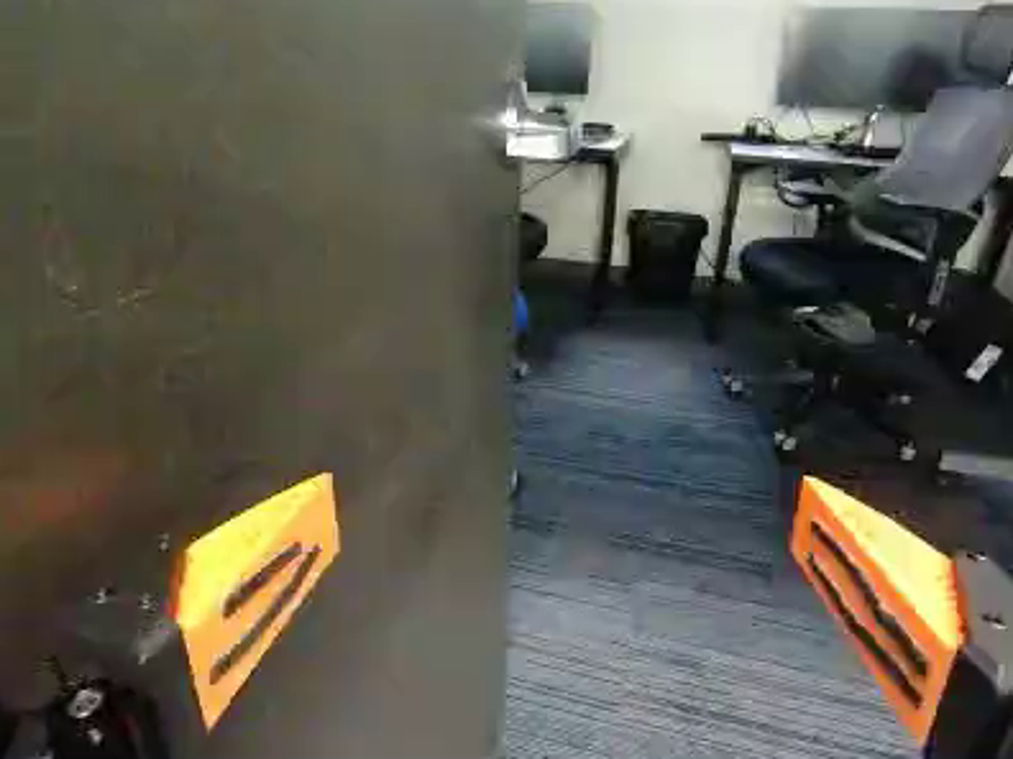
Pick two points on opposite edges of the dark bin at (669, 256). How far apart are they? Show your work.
Actual size ≈ 31.0 cm
Edge pixels: (630, 256), (697, 256)
Size in pixels = 697 - 630 = 67 px
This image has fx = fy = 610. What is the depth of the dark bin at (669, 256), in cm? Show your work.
Depth = focal length × actual size / size in pixels = 610 × 31.0 / 67 = 282.2 cm
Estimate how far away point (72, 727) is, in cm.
9.8
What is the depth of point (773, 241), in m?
2.01
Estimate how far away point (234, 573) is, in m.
0.13
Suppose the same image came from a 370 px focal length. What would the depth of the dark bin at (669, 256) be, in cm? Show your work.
Depth = focal length × actual size / size in pixels = 370 × 31.0 / 67 = 171.2 cm
